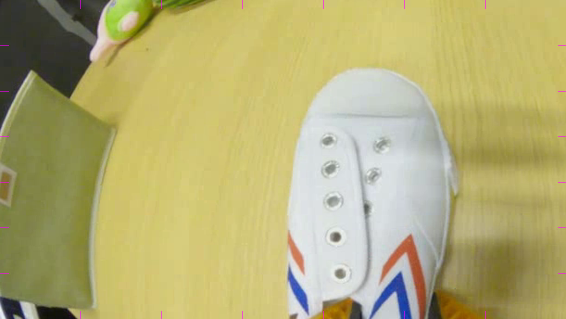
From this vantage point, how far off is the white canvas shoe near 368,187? roughly 13.9cm
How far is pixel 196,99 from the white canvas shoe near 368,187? roughly 23.9cm
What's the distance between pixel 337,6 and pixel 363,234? roughly 28.6cm
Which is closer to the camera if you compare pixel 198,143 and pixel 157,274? pixel 157,274
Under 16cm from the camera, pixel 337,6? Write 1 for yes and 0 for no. 0
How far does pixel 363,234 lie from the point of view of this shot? roughly 13.0cm
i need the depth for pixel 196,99 roughly 31.2cm
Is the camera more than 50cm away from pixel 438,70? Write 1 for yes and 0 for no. 0
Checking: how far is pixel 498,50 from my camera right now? roughly 18.4cm
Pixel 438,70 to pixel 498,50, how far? roughly 6.2cm
